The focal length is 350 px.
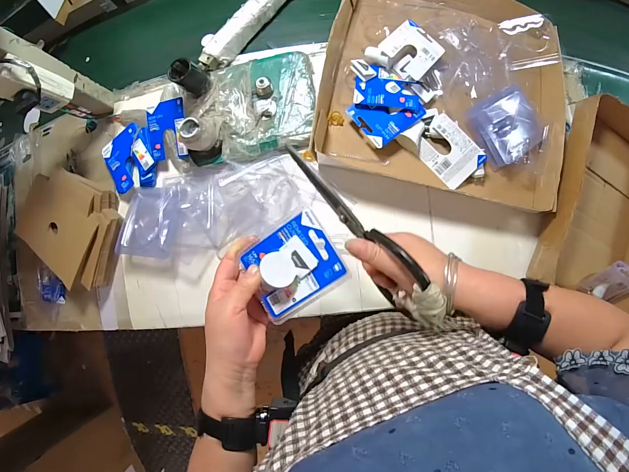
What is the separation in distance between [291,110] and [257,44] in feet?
0.502

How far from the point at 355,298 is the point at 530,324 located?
0.256 meters

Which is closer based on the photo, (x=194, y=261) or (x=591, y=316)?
(x=591, y=316)

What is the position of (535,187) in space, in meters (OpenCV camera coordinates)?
(0.341, -0.084, 0.466)

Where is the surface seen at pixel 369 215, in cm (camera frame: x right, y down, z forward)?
(7.7, -2.9, 48.9)

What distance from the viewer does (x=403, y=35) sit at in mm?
438

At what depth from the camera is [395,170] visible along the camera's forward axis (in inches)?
19.07

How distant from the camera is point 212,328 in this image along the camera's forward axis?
0.318 metres

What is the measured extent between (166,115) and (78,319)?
389 millimetres

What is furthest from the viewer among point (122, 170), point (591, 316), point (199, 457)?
point (122, 170)

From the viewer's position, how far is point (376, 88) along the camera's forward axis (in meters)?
0.460

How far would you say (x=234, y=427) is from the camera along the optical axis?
0.991 feet

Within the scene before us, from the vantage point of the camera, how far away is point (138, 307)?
510 mm

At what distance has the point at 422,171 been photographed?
1.577 feet

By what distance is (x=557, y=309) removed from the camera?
262mm

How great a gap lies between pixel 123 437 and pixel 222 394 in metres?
1.342

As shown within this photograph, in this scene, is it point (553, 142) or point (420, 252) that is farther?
point (553, 142)

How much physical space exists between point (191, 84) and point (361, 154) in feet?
0.847

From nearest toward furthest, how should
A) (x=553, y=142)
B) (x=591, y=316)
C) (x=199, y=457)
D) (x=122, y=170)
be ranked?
1. (x=591, y=316)
2. (x=199, y=457)
3. (x=553, y=142)
4. (x=122, y=170)

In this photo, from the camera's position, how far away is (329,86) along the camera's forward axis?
1.497 feet

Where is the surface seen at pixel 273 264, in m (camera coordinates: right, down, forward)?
(-0.040, 0.027, 0.332)

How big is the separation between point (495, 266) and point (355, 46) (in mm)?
399
